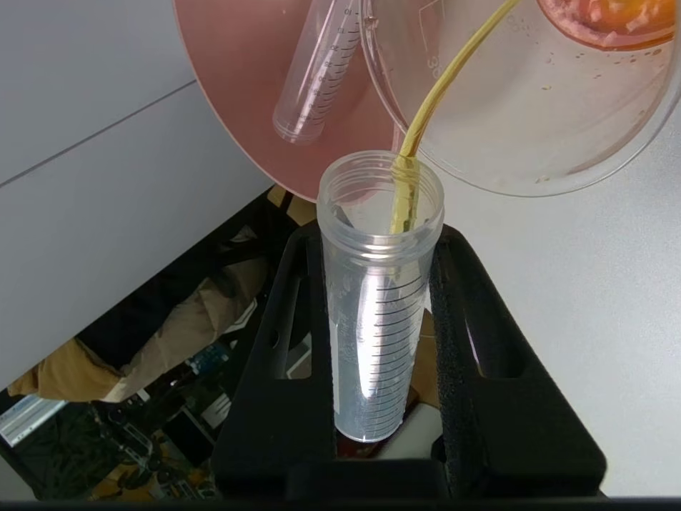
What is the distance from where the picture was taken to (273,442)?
0.232 feet

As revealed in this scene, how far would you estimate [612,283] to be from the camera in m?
0.258

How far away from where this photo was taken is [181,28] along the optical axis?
25.1cm

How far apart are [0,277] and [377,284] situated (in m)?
0.461

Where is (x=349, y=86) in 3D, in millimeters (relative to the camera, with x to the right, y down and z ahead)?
(6, -101, 275)

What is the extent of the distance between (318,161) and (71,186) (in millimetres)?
263

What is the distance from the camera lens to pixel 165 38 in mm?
360

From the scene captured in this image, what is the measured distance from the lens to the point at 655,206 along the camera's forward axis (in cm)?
21.5

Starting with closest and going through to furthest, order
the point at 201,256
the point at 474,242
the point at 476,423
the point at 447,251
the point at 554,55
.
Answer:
the point at 476,423 → the point at 447,251 → the point at 554,55 → the point at 474,242 → the point at 201,256

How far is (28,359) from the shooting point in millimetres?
622

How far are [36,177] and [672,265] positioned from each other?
0.436 meters

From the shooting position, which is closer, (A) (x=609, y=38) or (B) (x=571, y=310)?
(A) (x=609, y=38)

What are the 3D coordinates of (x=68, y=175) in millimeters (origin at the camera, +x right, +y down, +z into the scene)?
(-234, -69, 394)

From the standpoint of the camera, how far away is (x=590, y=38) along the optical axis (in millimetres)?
189

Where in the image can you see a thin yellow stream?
(434, 96)

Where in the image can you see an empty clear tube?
[318,71]

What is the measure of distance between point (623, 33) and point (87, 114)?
14.03 inches

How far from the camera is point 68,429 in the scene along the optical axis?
255.0 centimetres
